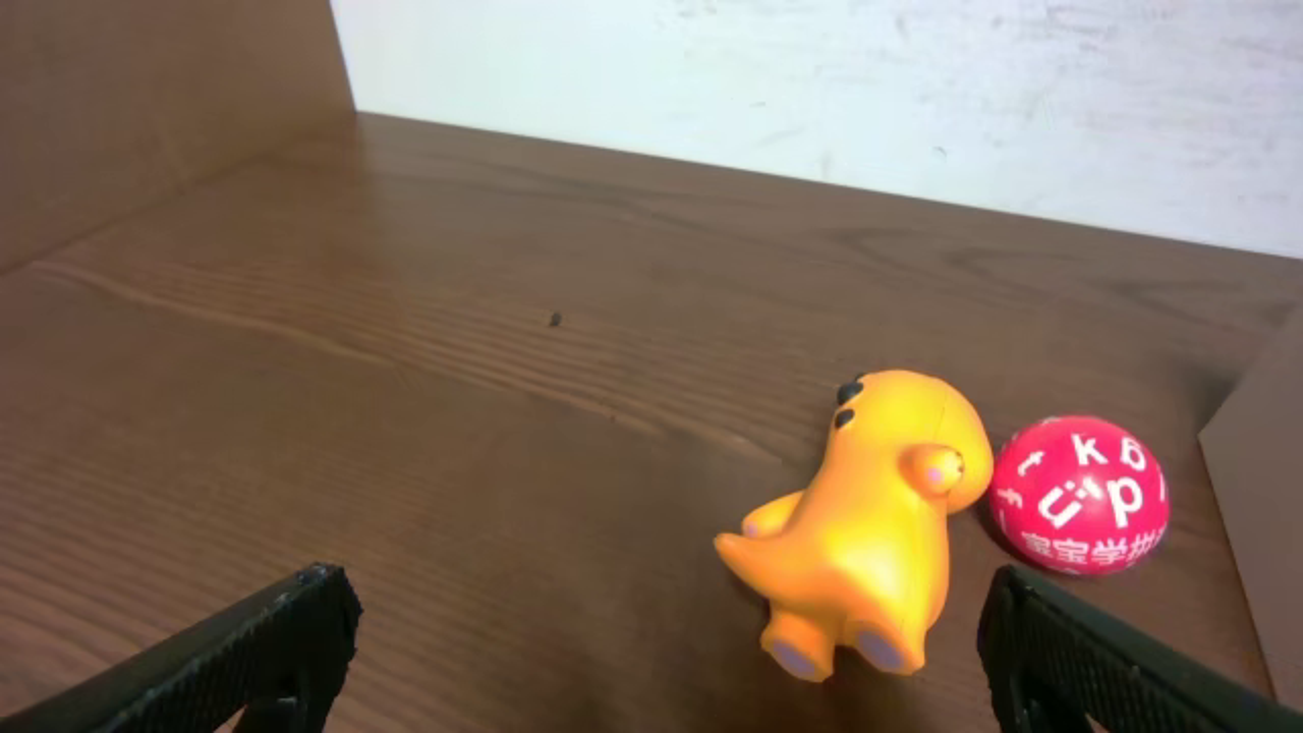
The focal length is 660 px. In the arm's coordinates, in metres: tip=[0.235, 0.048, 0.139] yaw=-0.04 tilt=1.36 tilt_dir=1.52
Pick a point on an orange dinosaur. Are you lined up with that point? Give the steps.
Orange dinosaur: at (839, 552)
Going straight down, the gripper lands: below the picture
Offset right in the picture ~ 0.063 m
Offset up in the picture ~ 0.075 m
Picture right, in the arm's axes = (cos(yaw), sin(yaw)) = (cos(-0.04), sin(-0.04)) = (0.999, -0.040)
Picture up, in the arm's axes = (-sin(yaw), cos(yaw)) = (0.040, 0.999)
Move = offset right * picture right + offset up * picture up = 0.063 * (0.999, -0.040) + 0.075 * (0.040, 0.999) = (0.066, 0.072) m
Target = tip + move = (0.235, 0.048) + (0.066, 0.072) = (0.301, 0.120) m
Distance to move = sqrt(0.066**2 + 0.072**2) = 0.098 m
Lined up (within 0.02 m)? 0.098 >= 0.02, so no
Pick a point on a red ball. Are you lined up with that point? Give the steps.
Red ball: at (1080, 487)
Going straight down, the gripper lands: below the picture
Offset right in the picture ~ 0.164 m
Offset up in the picture ~ 0.111 m
Picture right, in the arm's axes = (cos(yaw), sin(yaw)) = (cos(-0.04), sin(-0.04)) = (0.999, -0.040)
Picture up, in the arm's axes = (-sin(yaw), cos(yaw)) = (0.040, 0.999)
Move = offset right * picture right + offset up * picture up = 0.164 * (0.999, -0.040) + 0.111 * (0.040, 0.999) = (0.168, 0.104) m
Target = tip + move = (0.235, 0.048) + (0.168, 0.104) = (0.403, 0.152) m
Distance to move = sqrt(0.168**2 + 0.104**2) = 0.198 m
Lined up (within 0.02 m)? 0.198 >= 0.02, so no
